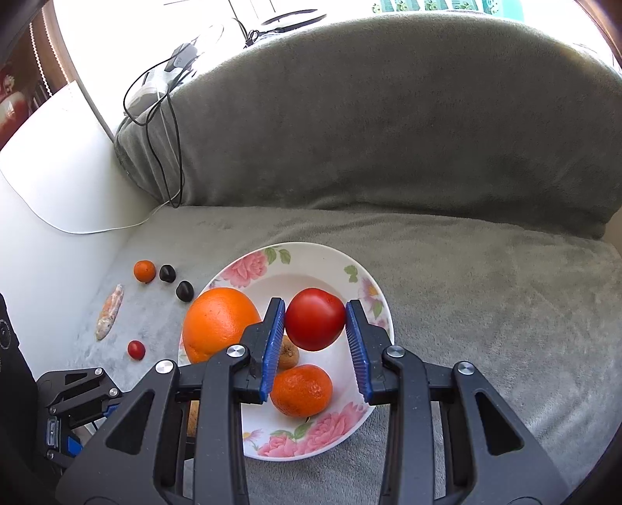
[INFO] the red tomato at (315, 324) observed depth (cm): 11.0
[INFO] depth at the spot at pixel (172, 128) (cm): 26.9
